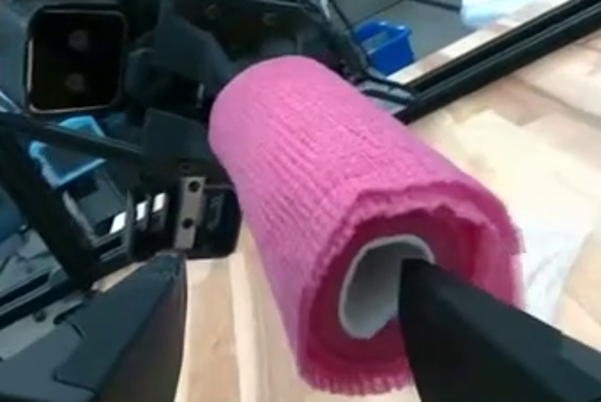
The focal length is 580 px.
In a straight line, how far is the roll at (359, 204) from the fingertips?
I'd put it at 2.2 centimeters.
